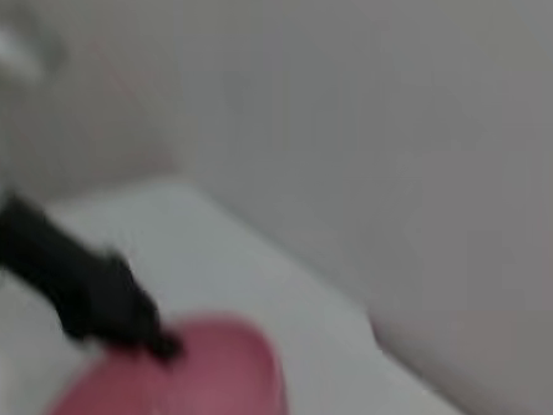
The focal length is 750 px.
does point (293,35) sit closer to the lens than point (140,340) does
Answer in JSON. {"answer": false}
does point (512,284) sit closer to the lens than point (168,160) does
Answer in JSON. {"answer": true}
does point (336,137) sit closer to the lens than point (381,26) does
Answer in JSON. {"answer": false}
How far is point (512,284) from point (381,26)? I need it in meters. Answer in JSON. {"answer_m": 0.208}
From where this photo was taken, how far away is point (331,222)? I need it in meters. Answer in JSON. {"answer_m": 0.694}
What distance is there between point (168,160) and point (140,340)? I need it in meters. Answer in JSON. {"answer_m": 0.485}
